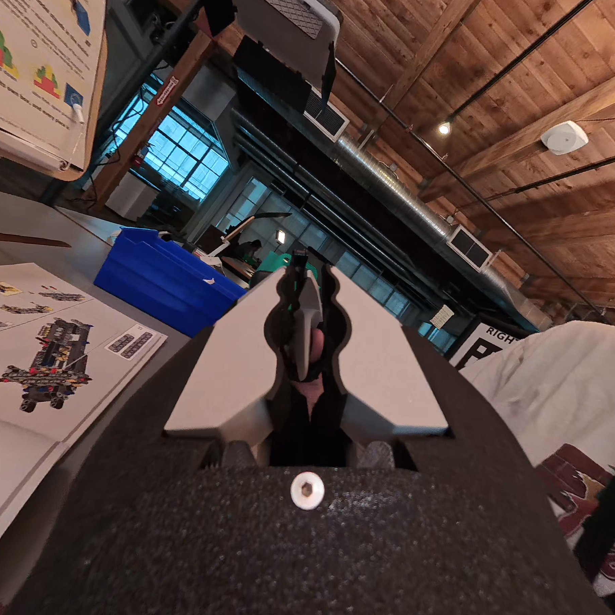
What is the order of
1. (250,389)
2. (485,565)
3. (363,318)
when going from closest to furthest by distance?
(485,565)
(250,389)
(363,318)

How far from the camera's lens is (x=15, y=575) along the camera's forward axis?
0.134 meters

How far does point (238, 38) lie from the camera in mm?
3586

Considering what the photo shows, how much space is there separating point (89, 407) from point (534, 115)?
369.3 cm

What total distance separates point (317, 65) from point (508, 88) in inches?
112.09

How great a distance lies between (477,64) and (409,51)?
26.62 inches

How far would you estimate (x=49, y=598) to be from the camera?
0.138ft

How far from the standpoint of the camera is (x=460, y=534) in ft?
0.147

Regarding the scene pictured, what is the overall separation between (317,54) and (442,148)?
365.8 cm

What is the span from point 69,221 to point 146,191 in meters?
4.815

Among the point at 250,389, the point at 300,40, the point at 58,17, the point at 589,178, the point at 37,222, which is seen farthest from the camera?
the point at 589,178

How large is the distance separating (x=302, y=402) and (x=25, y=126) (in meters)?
0.423

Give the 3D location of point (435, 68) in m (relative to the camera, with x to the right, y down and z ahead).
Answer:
(1.270, -2.367, 2.642)

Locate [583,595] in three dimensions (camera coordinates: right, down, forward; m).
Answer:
(0.042, 0.044, 0.042)

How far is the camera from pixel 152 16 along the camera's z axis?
159.17 inches

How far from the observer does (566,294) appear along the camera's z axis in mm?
3918

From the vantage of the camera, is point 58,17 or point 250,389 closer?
point 250,389

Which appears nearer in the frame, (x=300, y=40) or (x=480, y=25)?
(x=300, y=40)

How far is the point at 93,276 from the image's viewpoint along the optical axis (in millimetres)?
462

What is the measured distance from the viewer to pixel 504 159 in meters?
2.617

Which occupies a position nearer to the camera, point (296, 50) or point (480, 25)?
point (296, 50)

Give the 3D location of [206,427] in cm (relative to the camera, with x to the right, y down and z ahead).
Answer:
(-2.4, 2.8, 6.5)

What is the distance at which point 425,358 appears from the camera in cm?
8.3
